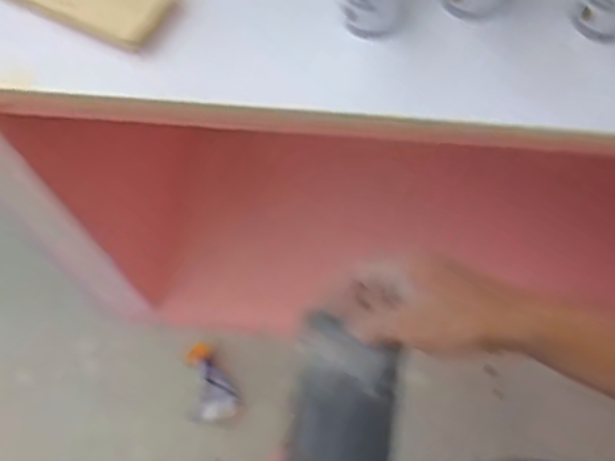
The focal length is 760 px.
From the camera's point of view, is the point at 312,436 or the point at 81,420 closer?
the point at 312,436

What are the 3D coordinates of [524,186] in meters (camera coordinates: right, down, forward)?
(0.318, -0.064, 1.093)

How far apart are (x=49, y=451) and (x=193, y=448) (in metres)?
0.253

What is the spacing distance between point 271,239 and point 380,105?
0.514m

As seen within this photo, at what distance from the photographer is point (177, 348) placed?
1.482 meters

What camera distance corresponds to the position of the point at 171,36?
0.777m

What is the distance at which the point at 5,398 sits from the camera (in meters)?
1.457

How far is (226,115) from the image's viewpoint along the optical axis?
753 mm

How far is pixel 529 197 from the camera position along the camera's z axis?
1.101 metres

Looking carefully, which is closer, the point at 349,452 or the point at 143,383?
the point at 349,452

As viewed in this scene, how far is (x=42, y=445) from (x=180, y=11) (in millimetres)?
957

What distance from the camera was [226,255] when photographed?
1.379 meters

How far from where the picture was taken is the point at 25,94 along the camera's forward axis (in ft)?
2.545

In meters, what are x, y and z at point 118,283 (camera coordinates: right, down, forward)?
(-0.317, 0.089, 1.342)

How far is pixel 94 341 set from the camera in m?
1.516

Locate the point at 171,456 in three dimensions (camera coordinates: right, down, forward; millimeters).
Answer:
(-245, 413, 1442)

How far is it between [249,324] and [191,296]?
0.376 ft

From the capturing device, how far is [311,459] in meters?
0.520

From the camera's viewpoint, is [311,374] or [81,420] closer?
[311,374]

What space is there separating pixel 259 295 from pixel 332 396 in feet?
2.882

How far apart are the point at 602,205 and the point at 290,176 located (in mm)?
521
